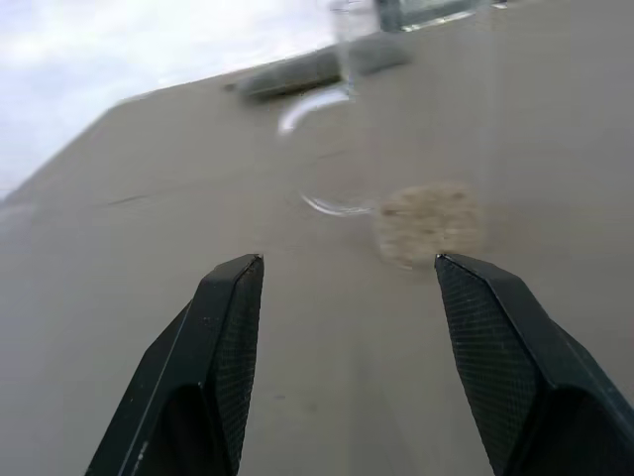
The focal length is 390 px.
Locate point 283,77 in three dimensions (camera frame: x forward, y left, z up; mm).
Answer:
(474, 40, 197)

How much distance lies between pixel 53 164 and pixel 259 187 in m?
0.415

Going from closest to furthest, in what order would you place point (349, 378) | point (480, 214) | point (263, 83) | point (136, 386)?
point (136, 386) < point (349, 378) < point (480, 214) < point (263, 83)

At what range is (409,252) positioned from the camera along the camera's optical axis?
0.682ft

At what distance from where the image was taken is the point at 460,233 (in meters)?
0.204

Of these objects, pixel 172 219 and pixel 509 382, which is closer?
pixel 509 382

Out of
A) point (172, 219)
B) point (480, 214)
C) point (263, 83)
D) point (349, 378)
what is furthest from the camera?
point (263, 83)

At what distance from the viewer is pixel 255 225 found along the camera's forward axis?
275mm

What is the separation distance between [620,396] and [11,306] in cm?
34.3

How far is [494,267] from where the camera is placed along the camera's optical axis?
83mm

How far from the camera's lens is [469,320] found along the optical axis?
8.1cm

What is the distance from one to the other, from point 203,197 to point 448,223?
0.213m

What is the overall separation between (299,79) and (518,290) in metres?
0.446

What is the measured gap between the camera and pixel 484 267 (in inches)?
3.26

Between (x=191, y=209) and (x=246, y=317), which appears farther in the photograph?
(x=191, y=209)

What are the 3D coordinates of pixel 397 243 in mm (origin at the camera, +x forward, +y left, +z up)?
(218, -45, -2)

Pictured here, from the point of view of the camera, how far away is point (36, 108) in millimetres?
839

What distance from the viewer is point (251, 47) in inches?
31.31

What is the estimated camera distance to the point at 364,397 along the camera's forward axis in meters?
0.142

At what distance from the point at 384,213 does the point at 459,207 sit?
0.145 ft

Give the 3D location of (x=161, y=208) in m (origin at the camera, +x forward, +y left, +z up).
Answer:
(0.344, 0.137, 0.027)

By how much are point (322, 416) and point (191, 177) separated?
302mm

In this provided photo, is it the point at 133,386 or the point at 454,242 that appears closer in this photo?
the point at 133,386
